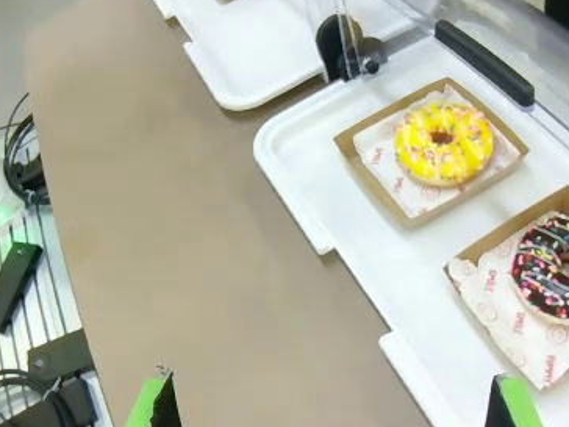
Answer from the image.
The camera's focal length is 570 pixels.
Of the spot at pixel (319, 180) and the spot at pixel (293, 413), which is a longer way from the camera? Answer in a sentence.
I think the spot at pixel (319, 180).
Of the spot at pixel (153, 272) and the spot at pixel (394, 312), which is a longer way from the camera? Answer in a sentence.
I think the spot at pixel (153, 272).
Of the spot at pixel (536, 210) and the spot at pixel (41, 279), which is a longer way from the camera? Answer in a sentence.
I think the spot at pixel (41, 279).
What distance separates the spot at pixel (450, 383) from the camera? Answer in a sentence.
It's about 418 mm away.
